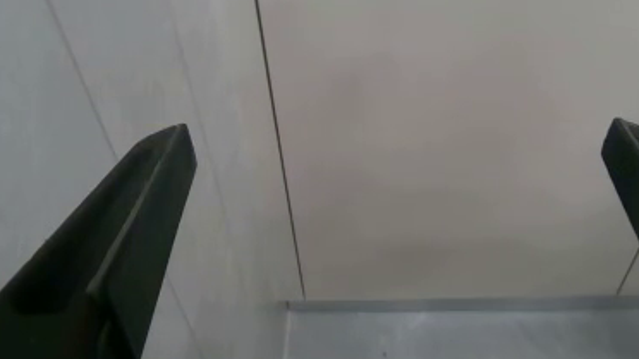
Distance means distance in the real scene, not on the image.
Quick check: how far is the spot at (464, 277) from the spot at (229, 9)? 43.7 centimetres
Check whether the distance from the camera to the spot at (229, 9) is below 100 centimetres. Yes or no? yes
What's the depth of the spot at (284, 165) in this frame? 54.6 centimetres
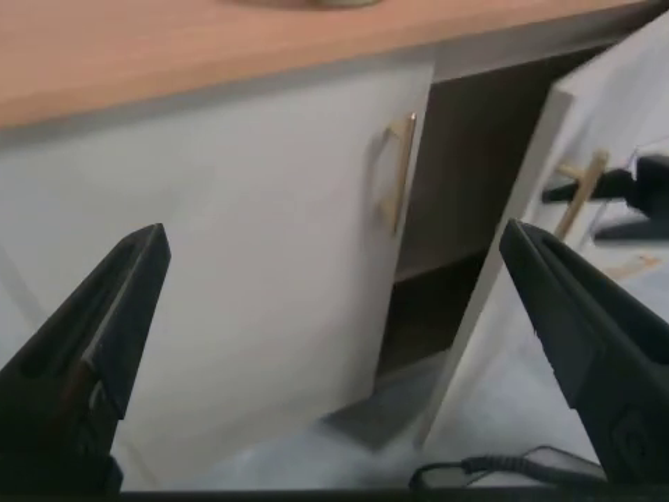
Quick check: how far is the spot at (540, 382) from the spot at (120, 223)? 95.2 centimetres
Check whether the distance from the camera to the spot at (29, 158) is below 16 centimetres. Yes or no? no
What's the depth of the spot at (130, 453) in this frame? 60.2 centimetres
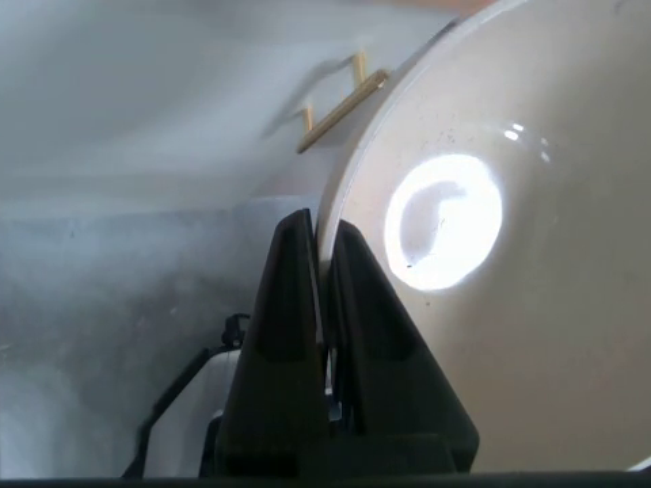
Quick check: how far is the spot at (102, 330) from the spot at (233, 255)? 29.2 centimetres
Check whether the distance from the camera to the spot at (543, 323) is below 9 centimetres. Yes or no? no
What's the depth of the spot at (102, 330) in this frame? 79.3 centimetres
